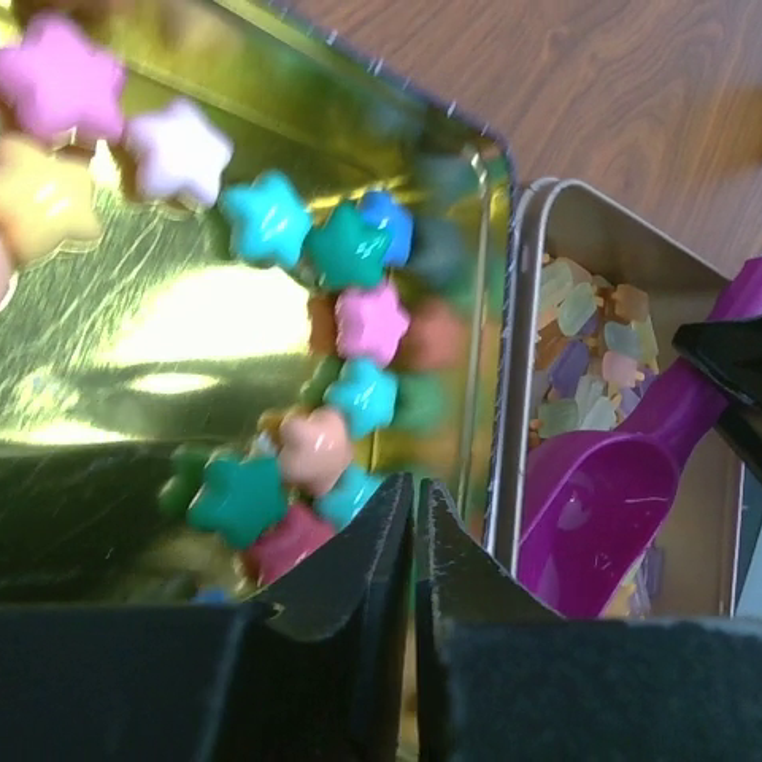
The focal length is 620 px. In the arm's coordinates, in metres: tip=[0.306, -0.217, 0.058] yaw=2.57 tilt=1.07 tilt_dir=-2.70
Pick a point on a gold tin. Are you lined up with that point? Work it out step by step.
Gold tin: pixel (138, 342)
Spot straight below the gripper: (336, 474)
Offset right in the picture ~ -0.049 m
Offset up in the picture ~ 0.034 m
Picture right, in the arm's axes = (cos(yaw), sin(yaw)) = (cos(2.57), sin(2.57)) = (-0.841, 0.541)
Picture up, in the arm's axes = (-sin(yaw), cos(yaw)) = (-0.541, -0.841)
Move = offset right * picture right + offset up * picture up = -0.049 * (-0.841, 0.541) + 0.034 * (-0.541, -0.841) = (0.023, -0.055) m
Target = tip + move = (0.306, -0.217) + (0.023, -0.055) = (0.329, -0.272) m
Distance to move = sqrt(0.023**2 + (-0.055)**2) = 0.060 m
Lined up (within 0.02 m)? 0.060 >= 0.02, so no
